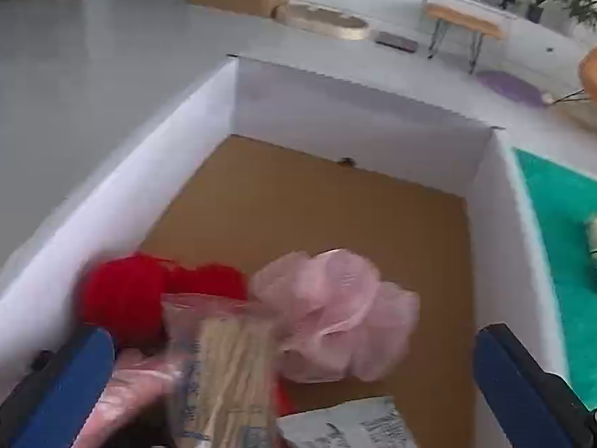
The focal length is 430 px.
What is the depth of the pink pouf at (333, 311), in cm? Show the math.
True size ≈ 7.9 cm
Opposite edges: (332, 251), (335, 380)
Size in pixels = sqrt((335 - 332)^2 + (380 - 251)^2) = 129 px
Distance = focal length * true size / size in pixels = 430 * 7.9 / 129 = 26.3 cm
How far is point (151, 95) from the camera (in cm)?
171.8
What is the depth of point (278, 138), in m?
0.487
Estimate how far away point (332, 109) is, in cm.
45.0
